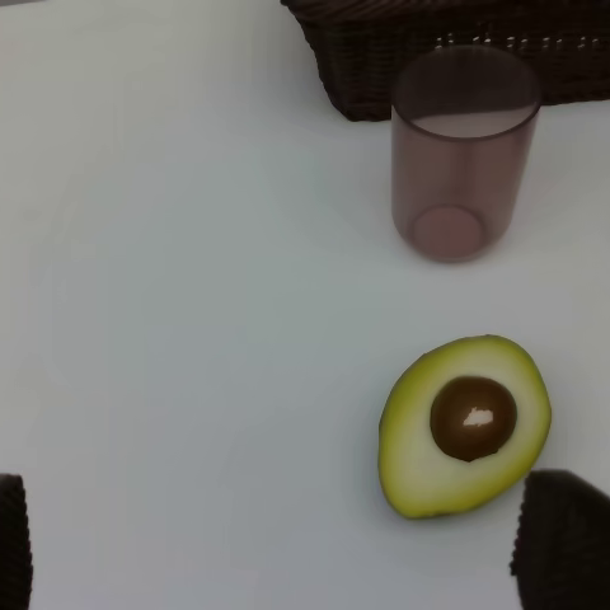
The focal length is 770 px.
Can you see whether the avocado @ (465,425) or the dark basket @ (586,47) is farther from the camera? dark basket
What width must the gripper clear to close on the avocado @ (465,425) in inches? 3.2
